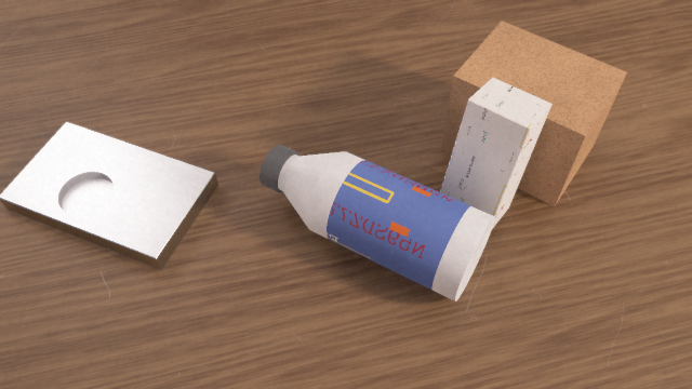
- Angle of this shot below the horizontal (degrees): 54
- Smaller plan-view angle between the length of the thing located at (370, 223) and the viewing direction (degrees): 59
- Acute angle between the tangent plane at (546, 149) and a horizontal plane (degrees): 90
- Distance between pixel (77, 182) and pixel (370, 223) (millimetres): 218
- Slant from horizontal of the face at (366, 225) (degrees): 51
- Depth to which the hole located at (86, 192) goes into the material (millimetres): 8
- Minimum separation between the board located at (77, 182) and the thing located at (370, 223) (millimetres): 40
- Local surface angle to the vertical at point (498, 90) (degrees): 76
